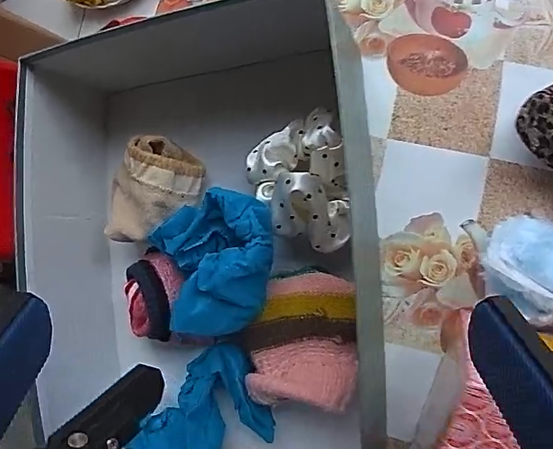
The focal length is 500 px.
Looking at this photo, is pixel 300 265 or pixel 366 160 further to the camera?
pixel 300 265

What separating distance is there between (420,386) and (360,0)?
10.17 inches

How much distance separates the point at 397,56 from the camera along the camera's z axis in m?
0.308

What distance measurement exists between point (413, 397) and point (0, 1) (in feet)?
4.783

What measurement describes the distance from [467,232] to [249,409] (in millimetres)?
170

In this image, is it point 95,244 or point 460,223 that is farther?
point 95,244

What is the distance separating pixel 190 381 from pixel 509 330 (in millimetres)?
274

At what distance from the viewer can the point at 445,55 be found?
0.297 m

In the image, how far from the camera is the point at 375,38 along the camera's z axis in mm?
312

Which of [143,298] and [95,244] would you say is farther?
[95,244]

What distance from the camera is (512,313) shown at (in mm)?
102

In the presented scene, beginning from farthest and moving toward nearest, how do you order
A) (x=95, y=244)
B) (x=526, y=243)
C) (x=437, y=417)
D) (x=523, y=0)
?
1. (x=95, y=244)
2. (x=523, y=0)
3. (x=526, y=243)
4. (x=437, y=417)

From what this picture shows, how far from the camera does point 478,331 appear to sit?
0.111 meters

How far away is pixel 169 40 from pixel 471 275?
0.765 ft

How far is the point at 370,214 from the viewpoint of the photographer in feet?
0.939

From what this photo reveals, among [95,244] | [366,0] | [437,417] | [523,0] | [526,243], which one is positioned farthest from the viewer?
[95,244]

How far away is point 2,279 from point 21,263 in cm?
82.8

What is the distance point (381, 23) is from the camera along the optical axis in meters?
0.311

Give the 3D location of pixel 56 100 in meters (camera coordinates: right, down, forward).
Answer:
(-0.154, -0.084, 0.321)

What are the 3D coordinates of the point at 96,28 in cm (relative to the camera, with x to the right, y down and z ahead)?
(-42.2, -45.2, 106.4)

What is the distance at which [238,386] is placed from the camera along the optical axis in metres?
0.296

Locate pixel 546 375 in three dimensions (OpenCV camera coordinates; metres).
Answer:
(0.051, 0.030, 0.083)

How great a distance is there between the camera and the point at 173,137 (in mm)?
358
